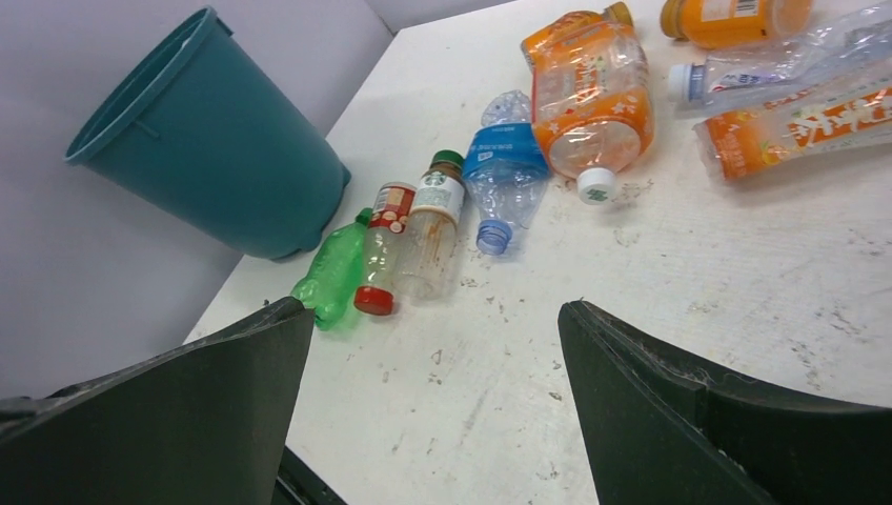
[request] in this photo, which way does the green bottle near (323,289) have to slide to end up at the orange bottle near (720,23): right or left?
[reply] Right
[request] in the image, relative to the small white cap near (595,181), is the green bottle near (323,289) left or right?
[reply] Left
[request] For moving the orange bottle near (720,23) to the green bottle near (323,289), state the direction in the image: up or down.
[reply] Down
[request] Which way, up or down in the image, would the green bottle near (323,289) have to slide to end up at the small white cap near (595,181)?
[reply] Up
[request] gripper goes 10 cm forward, fingertips past the small white cap near (595,181)? Return a boolean.
[reply] False
